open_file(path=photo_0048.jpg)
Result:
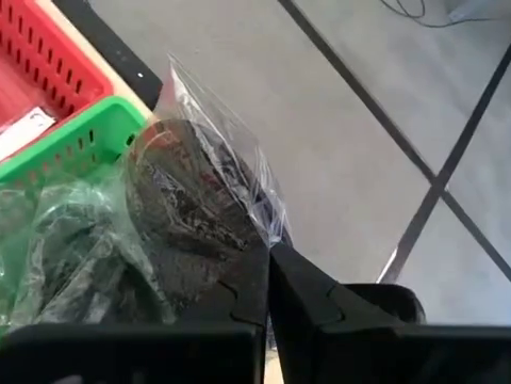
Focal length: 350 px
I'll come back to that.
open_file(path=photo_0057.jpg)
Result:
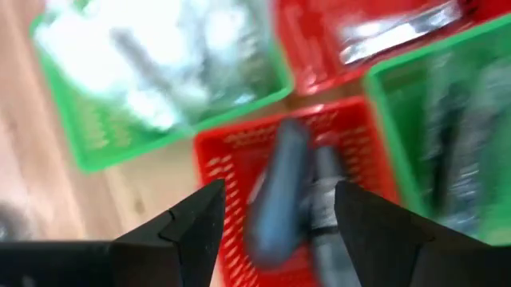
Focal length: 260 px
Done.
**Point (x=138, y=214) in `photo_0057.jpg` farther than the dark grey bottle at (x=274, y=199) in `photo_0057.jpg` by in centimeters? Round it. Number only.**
8

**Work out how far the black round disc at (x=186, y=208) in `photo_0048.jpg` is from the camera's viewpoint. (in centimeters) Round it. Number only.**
12

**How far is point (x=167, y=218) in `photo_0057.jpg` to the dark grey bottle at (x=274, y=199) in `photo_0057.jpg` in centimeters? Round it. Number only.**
9

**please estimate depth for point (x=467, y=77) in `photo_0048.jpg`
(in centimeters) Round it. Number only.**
232

